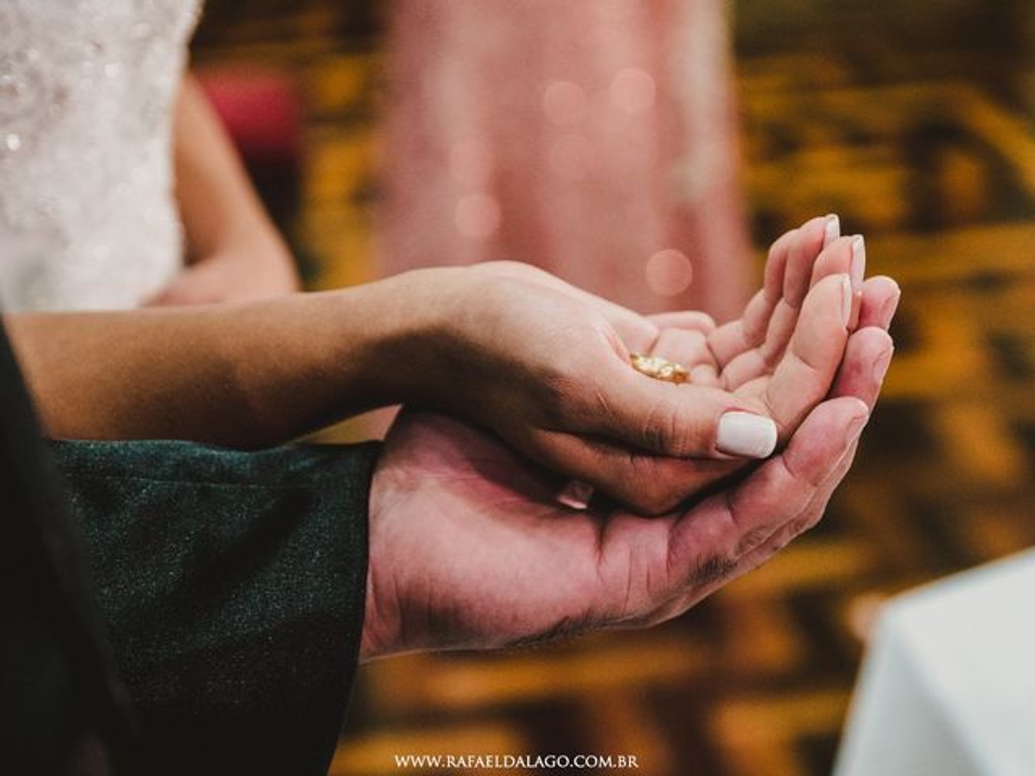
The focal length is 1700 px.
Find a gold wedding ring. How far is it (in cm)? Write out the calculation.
Location: (660, 367)
Edge pixels: (629, 359), (689, 377)
Size in pixels = √((689 - 629)² + (377 - 359)²) = 63 px
Actual size ≈ 2.1 cm
Distance from the camera = focal length · actual size / size in pixels = 1700 · 2.1 / 63 = 56.7 cm
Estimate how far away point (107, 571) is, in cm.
54.3
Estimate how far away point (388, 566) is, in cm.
58.3
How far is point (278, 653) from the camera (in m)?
0.553
